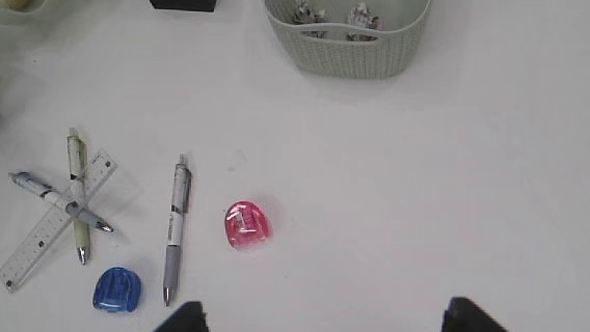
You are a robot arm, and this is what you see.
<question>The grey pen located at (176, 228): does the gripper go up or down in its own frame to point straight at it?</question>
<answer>down</answer>
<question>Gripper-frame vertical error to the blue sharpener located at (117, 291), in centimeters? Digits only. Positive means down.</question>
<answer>+18.7</answer>
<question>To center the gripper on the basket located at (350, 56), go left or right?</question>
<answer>right</answer>
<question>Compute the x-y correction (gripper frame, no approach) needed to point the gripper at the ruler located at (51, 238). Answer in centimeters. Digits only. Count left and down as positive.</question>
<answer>(+24.9, +15.4)</answer>
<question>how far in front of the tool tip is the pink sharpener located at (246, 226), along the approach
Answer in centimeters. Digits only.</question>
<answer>32.1</answer>
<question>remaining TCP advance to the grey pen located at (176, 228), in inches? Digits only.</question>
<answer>13.2</answer>
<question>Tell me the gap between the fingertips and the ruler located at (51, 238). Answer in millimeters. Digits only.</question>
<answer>446</answer>
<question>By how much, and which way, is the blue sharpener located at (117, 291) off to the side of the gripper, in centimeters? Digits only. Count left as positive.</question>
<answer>+17.8</answer>
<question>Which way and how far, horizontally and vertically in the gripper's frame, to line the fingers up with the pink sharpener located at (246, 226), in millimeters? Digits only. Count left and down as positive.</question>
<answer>(+63, +137)</answer>
